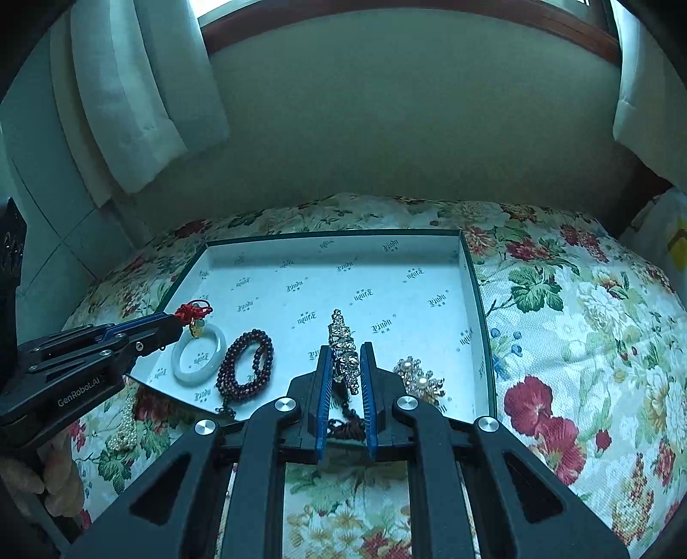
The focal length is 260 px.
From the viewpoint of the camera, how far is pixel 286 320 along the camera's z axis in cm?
25.4

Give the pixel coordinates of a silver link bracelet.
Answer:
(343, 344)

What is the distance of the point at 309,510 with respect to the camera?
0.132 metres

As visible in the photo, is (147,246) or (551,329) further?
(147,246)

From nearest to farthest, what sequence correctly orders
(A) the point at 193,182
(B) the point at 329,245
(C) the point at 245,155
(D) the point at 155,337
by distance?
(D) the point at 155,337
(B) the point at 329,245
(C) the point at 245,155
(A) the point at 193,182

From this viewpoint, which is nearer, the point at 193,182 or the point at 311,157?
the point at 311,157

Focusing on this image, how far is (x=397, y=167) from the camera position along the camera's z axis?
0.440 metres

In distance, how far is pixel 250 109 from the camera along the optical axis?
38.4 cm

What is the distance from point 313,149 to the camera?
1.423 feet

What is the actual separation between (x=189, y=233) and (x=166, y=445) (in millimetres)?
450

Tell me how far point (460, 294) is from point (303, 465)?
0.668ft

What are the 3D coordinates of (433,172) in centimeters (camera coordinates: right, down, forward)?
(16.0, -21.2, 43.2)

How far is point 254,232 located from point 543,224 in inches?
19.10

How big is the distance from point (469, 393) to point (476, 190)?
0.408m

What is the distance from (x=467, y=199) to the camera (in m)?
0.453

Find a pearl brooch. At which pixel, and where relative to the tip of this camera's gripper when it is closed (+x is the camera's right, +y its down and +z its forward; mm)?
(418, 379), offset (51, 29, 47)

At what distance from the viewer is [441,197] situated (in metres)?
0.462

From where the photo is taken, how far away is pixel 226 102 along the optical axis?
1.220ft

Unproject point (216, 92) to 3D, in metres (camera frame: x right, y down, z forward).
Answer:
(-0.227, -0.340, 0.323)
